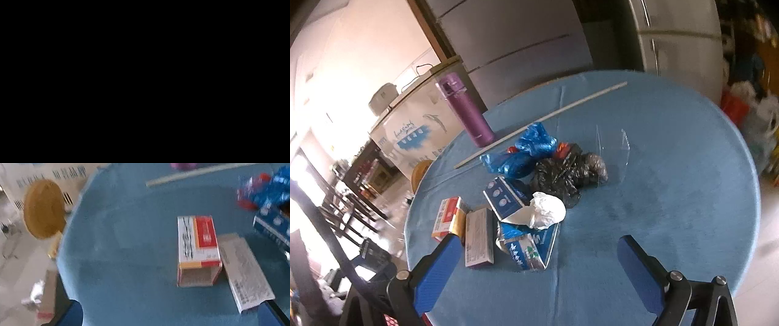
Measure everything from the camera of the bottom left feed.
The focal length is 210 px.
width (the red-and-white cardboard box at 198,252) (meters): 0.048
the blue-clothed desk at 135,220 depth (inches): 13.9
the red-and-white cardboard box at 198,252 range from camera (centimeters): 23.6
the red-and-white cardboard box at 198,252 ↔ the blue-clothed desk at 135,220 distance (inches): 6.1
